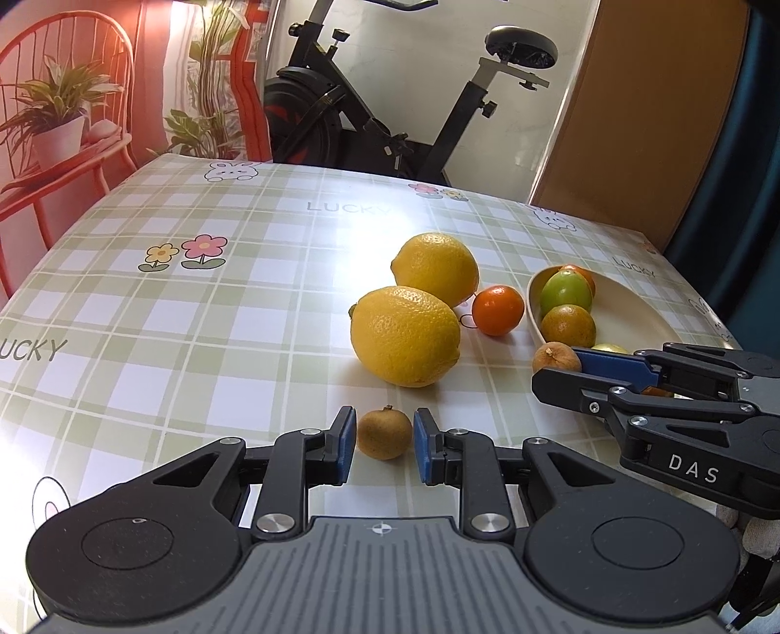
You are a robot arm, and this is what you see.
how wide would u say the lemon at (404, 333) is
0.059 meters
Depth-wise, which is further back, the small brown fruit at (554, 355) or the small orange at (499, 307)?
The small orange
